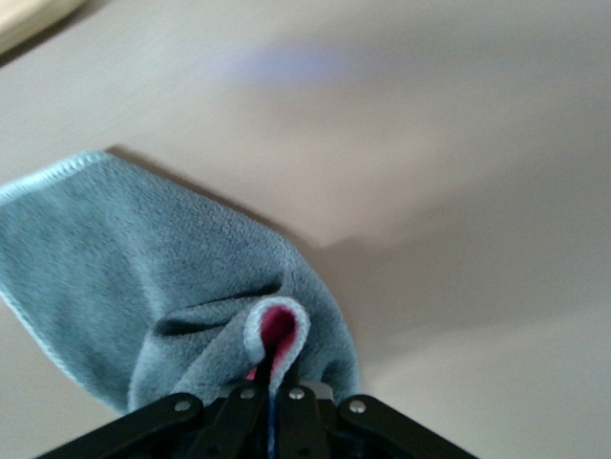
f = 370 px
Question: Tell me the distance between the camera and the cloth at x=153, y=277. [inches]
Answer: about 6.2 inches

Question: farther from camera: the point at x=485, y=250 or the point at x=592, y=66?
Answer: the point at x=485, y=250

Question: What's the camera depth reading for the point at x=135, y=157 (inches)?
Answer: about 5.8 inches

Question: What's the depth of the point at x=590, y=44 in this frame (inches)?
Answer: about 5.0 inches

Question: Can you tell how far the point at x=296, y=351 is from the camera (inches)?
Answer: about 5.5 inches

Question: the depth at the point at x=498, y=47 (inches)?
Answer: about 5.1 inches

